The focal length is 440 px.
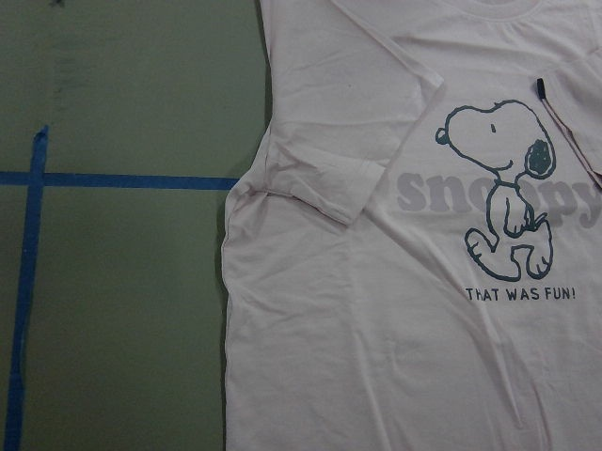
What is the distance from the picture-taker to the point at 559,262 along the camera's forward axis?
0.391m

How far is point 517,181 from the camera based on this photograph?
401 mm

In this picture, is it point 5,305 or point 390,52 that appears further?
point 390,52

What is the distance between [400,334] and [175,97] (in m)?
0.263

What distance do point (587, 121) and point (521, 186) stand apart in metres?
0.109

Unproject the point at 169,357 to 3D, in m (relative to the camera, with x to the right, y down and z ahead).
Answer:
(-0.094, 0.092, 0.311)

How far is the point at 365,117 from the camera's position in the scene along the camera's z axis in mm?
383

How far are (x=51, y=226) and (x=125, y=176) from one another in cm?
6.3

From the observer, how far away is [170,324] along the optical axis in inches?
12.44

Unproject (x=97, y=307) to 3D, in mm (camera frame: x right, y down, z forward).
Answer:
(-144, 56, 309)

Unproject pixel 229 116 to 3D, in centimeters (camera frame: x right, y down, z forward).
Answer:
(-5.9, -9.2, 35.9)

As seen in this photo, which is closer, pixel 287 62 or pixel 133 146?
pixel 133 146

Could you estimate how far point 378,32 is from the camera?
1.333 ft

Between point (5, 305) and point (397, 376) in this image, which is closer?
point (5, 305)

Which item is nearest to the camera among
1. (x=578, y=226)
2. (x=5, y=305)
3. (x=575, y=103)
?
(x=5, y=305)

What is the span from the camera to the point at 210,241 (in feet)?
1.098

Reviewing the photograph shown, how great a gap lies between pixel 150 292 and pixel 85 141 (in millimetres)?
126

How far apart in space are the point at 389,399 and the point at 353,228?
0.136 m

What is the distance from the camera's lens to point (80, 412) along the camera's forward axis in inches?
11.54

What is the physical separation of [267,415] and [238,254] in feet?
0.392

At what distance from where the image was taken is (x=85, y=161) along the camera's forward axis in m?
0.328

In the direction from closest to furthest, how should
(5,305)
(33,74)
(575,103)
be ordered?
(5,305) < (33,74) < (575,103)

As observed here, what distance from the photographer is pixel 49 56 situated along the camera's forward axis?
1.113 feet
